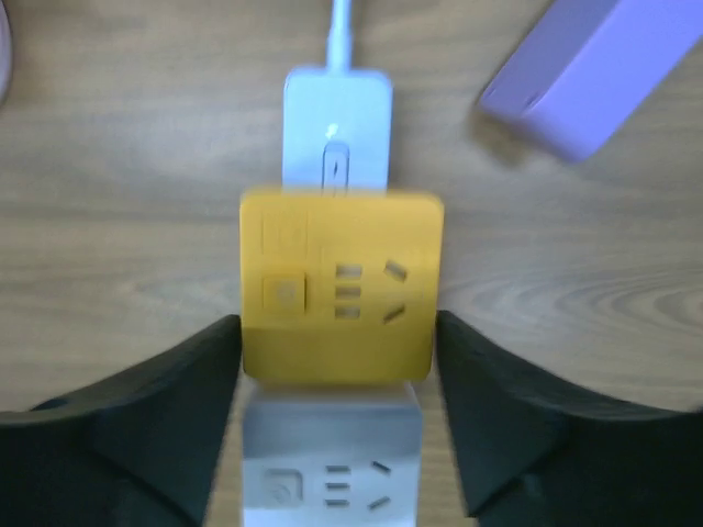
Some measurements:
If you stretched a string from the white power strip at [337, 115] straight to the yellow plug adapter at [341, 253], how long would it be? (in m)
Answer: ~0.075 m
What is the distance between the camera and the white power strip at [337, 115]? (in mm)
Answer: ~176 mm
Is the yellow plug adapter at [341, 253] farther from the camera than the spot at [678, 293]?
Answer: no
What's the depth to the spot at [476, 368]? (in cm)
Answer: ~10.1 cm
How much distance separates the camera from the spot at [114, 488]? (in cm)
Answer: ~7.2 cm
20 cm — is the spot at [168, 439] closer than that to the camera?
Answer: yes
